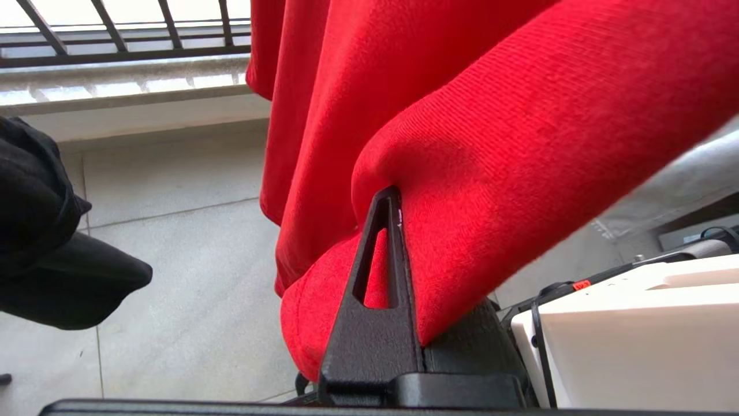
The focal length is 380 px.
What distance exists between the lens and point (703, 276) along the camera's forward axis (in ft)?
1.013

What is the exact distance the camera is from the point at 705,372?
0.227 metres

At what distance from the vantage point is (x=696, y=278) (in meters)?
0.314

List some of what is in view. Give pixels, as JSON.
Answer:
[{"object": "black garment", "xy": [51, 242]}, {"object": "red T-shirt", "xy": [491, 132]}]

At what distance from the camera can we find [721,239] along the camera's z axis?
0.426 m

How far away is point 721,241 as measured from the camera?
42.2 cm
